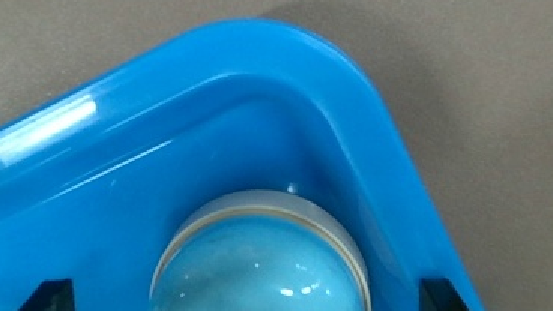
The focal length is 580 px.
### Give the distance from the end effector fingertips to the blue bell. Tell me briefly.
My estimate: 0.025 meters.

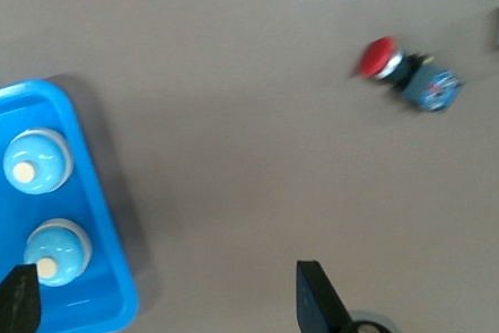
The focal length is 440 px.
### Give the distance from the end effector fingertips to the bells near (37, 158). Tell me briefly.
My estimate: 0.270 meters.

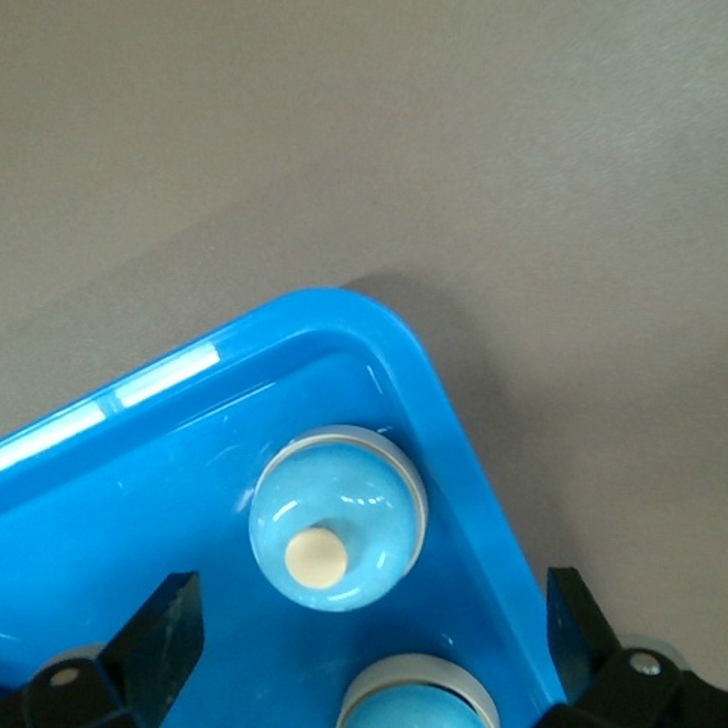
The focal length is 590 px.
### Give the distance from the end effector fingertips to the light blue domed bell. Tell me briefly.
My estimate: 0.030 meters.

